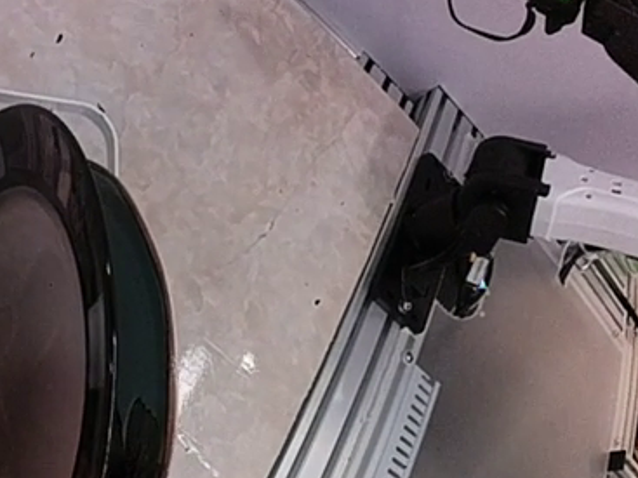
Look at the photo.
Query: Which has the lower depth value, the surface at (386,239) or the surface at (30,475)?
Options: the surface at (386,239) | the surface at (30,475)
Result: the surface at (30,475)
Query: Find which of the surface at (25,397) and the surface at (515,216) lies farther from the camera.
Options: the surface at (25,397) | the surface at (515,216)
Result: the surface at (515,216)
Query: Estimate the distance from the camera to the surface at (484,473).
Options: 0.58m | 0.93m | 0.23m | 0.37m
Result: 0.58m
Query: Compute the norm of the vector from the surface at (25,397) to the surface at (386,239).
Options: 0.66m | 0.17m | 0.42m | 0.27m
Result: 0.42m
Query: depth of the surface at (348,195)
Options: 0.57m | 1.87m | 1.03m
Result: 0.57m
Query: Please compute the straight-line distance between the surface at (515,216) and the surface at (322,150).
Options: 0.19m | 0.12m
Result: 0.19m
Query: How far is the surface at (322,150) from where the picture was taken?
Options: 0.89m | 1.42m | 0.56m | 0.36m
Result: 0.56m
